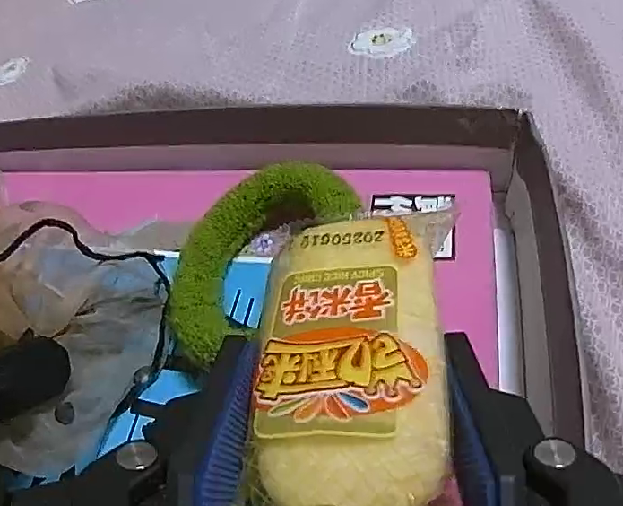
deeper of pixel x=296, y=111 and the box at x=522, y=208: pixel x=296, y=111
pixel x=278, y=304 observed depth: 0.12 meters
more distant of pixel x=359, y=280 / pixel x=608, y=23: pixel x=608, y=23
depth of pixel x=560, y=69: 0.24 meters
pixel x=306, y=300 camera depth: 0.12 meters
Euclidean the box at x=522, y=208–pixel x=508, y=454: 0.12 meters
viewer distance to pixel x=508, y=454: 0.08 meters
